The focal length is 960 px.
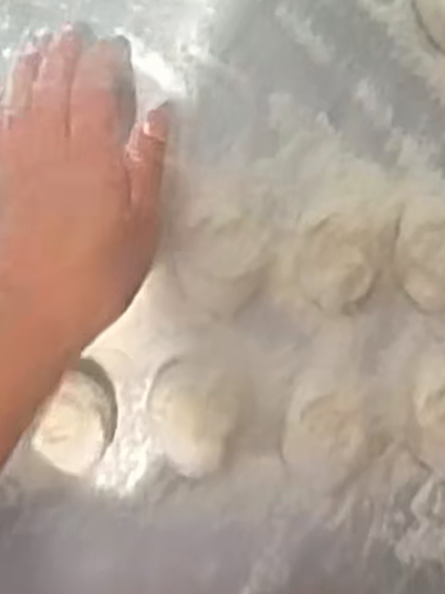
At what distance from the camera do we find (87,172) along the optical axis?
0.43 meters

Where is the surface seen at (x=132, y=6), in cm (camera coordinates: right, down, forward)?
(-5.0, -15.8, 51.2)

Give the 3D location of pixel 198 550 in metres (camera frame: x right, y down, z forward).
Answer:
(-0.012, 0.123, 0.500)

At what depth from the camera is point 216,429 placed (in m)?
0.47

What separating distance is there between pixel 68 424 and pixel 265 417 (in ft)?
0.32

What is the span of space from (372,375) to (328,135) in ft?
0.42

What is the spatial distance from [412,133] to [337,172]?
0.150 ft

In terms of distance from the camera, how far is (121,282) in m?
0.42

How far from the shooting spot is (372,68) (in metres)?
0.51

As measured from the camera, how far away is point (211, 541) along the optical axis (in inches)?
19.64

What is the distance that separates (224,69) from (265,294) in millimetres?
123

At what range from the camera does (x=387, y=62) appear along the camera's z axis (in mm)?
509

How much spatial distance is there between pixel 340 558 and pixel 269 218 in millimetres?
170

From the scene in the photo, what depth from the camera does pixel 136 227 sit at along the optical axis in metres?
0.42

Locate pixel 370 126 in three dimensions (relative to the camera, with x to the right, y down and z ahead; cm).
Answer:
(8.0, -9.1, 50.6)

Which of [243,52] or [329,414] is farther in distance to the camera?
[243,52]

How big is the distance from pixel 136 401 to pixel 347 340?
11.1cm

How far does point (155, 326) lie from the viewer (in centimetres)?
50.1

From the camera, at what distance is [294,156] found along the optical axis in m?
0.51
